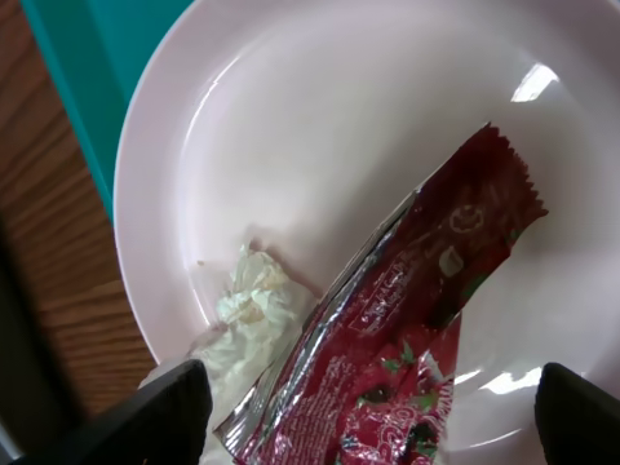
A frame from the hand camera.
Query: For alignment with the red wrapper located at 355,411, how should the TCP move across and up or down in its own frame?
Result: 0.4 centimeters left / 2.9 centimeters down
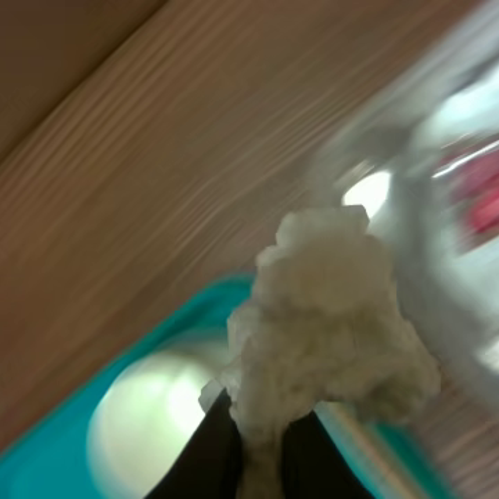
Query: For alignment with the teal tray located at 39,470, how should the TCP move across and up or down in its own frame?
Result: 17.6 centimeters left / 23.8 centimeters down
